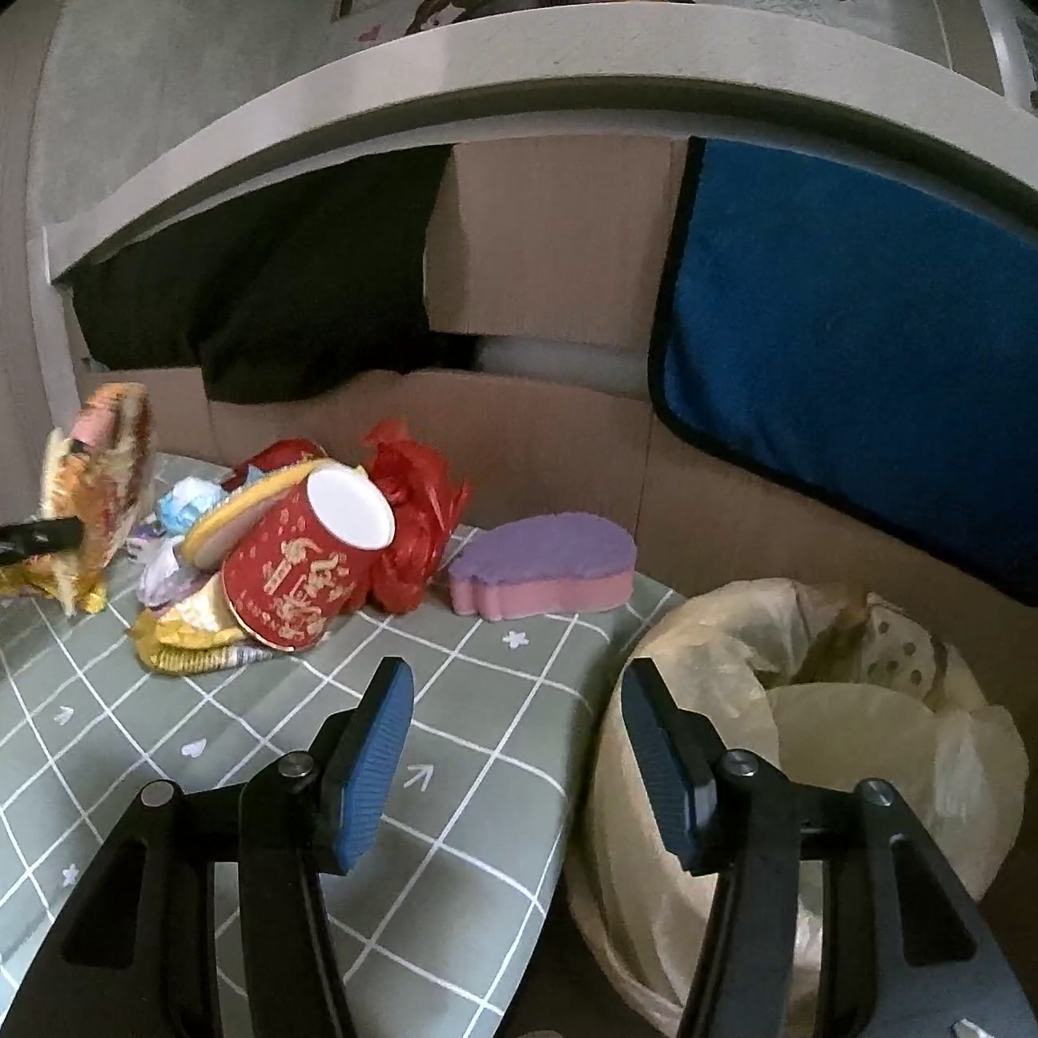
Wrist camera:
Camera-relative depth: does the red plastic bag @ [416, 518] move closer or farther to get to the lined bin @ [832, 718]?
Closer.
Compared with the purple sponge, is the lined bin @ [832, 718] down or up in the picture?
Down.
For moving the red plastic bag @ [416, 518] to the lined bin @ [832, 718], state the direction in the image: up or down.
Down.
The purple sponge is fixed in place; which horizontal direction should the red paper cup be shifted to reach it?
Right.
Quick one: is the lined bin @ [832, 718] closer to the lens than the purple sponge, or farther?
Closer.
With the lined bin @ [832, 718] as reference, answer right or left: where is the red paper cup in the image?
Left.
